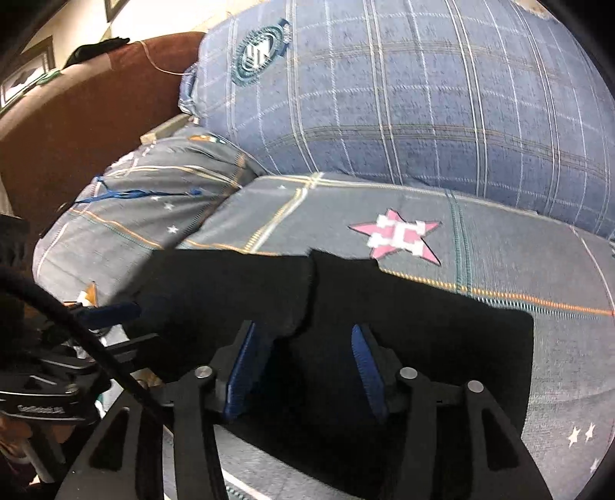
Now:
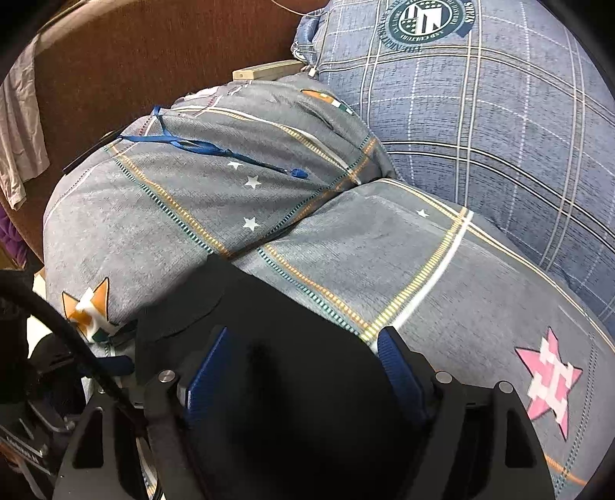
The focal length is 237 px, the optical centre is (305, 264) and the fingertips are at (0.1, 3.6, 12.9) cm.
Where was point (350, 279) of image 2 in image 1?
[232, 235]
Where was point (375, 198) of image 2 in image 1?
[249, 191]
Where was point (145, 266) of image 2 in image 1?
[115, 268]
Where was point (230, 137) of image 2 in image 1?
[149, 183]
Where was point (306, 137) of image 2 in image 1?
[196, 169]
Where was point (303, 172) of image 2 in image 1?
[198, 191]
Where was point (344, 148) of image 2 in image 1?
[223, 167]
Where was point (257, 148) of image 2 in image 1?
[167, 185]
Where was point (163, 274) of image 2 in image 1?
[127, 270]
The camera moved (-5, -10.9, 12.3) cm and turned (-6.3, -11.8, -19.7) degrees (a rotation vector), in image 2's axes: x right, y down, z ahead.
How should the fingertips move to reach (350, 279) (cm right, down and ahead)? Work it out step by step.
Match in image 1: (232, 235)
Lens distortion: small
With the camera's turn undone = (232, 235) rotated by (6.3, 11.8, 19.7) degrees = (299, 195)
Parallax in y = 195 - 279 = -84 px
Pixels from centre = 195 - 264 = -69 px
Depth = (focal length * move down - pixels from centre * move ahead) / parallax = (237 * (-10.9) - (-69) * 12.3) / (-84) = (-2583.3 - (-848.7)) / (-84) = -1734.6 / (-84) = 20.6 cm
Right of the camera = (x - centre x) * depth / focal length = (350 - 305) * 20.6 / 237 = 3.9 cm
Down from the camera = (y - centre y) * depth / focal length = (279 - 264) * 20.6 / 237 = 1.3 cm
From the fingertips = (right, down, depth) - fingertips = (3.9, 1.3, 20.6) - (0.1, 3.6, 12.9) = (3.8, -2.3, 7.7) cm
Would closing now pinch that exact spot? no
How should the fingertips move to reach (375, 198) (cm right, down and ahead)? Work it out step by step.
Match in image 1: (249, 191)
Lens distortion: too large to triangulate
Estimated depth ~ 28.9 cm
Right of the camera ~ 9.1 cm
Down from the camera ~ -8.5 cm
From the fingertips = (right, down, depth) - fingertips = (9.1, -8.5, 28.9) - (0.1, 3.6, 12.9) = (9.0, -12.1, 16.0) cm
Would closing now pinch that exact spot? no
